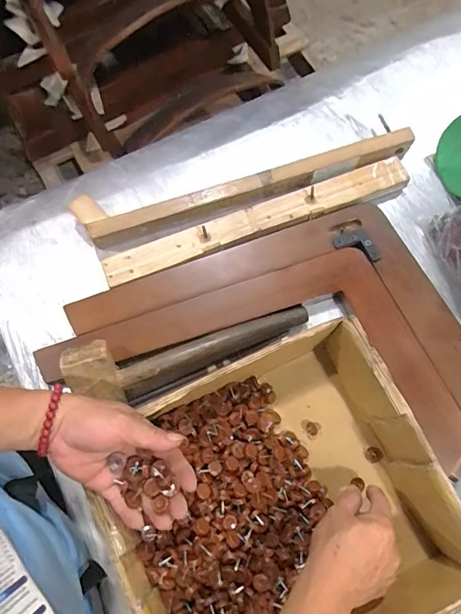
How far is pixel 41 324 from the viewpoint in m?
0.597

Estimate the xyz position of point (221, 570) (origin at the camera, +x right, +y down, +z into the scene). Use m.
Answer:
(-0.009, 0.272, 0.441)

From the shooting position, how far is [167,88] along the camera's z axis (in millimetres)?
1261

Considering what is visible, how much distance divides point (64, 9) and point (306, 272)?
0.842 metres

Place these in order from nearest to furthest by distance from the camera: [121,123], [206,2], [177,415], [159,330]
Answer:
[177,415], [159,330], [206,2], [121,123]

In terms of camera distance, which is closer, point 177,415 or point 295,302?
point 177,415

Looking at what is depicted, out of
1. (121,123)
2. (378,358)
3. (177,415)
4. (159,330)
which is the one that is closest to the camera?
(378,358)

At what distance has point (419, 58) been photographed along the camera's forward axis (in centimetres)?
68.5

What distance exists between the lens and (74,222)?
2.014 ft

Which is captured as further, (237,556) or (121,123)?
(121,123)

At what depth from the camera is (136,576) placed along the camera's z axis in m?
0.418

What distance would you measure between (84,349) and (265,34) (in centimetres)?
113.4

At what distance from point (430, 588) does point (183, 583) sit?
24.7 centimetres

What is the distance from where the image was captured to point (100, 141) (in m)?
1.281

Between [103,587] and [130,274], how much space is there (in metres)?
0.379

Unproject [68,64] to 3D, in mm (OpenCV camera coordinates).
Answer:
(-388, -580, 1021)

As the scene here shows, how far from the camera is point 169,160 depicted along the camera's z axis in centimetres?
67.4

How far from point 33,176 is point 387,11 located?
53.29 inches

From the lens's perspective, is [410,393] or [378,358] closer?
[378,358]

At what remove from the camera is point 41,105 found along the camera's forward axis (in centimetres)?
114.2

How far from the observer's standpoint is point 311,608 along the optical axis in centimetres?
35.8

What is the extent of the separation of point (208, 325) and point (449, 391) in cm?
30.7

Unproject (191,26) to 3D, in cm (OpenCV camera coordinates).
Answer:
(-10.4, -74.5, 113.3)
